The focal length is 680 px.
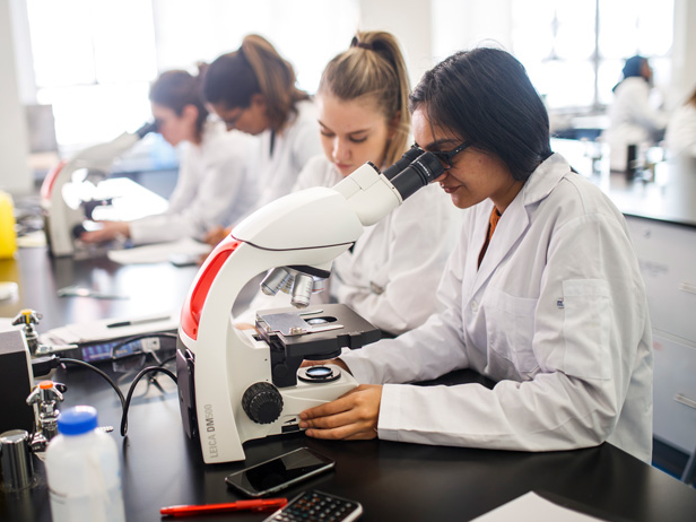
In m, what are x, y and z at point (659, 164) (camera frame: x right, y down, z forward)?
(1.76, -0.55, 3.86)

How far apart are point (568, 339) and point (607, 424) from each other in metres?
0.14

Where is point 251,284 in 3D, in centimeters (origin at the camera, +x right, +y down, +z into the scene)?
(-31, 7, 218)

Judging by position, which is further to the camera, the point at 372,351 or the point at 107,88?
the point at 107,88

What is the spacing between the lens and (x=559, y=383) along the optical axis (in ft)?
3.49

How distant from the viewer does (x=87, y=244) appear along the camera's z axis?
8.72 ft

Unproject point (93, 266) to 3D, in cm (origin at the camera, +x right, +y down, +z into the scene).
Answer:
(-91, 2, 246)

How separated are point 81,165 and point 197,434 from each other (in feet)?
5.95

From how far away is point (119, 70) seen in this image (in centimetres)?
591

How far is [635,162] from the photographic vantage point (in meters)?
3.61

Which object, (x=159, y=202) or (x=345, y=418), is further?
(x=159, y=202)

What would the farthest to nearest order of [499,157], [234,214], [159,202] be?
1. [159,202]
2. [234,214]
3. [499,157]

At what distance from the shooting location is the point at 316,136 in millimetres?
2710

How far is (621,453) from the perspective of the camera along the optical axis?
1.03 metres

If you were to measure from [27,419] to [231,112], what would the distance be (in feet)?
5.75

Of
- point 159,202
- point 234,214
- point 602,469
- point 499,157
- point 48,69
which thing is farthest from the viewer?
point 48,69

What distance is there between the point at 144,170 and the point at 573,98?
5.87 metres

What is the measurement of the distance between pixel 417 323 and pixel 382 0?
206cm

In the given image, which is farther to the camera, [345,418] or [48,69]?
[48,69]

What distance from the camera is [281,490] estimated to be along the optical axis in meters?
0.95

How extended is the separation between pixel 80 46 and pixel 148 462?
219 inches

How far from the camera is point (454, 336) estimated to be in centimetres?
140

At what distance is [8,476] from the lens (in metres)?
0.98
